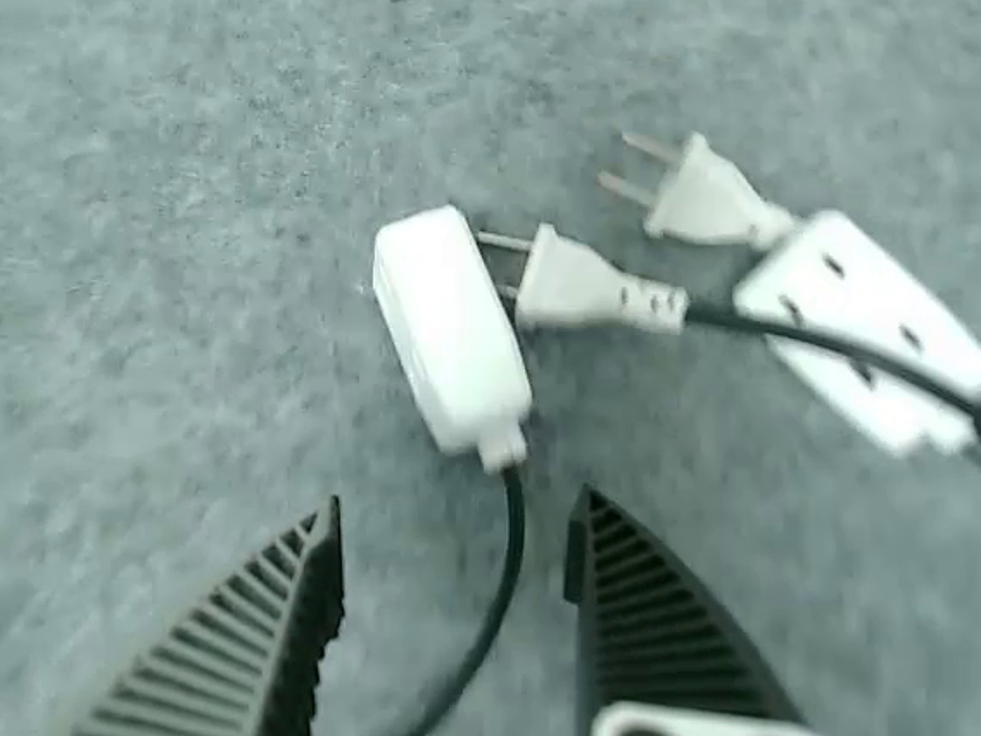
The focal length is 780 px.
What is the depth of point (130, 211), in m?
0.160
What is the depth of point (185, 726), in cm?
8.0
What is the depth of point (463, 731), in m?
0.154
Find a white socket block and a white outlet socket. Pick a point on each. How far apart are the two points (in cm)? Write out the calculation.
White socket block: pixel (453, 336), depth ≈ 14.7 cm
White outlet socket: pixel (833, 280), depth ≈ 15.3 cm
Difference in the image plane ≈ 7.5 cm
Depth difference = 15.3 - 14.7 = 0.6 cm
Total distance = √(difference in the image plane² + depth difference²) = √(7.5² + 0.6²) = 7.5 cm
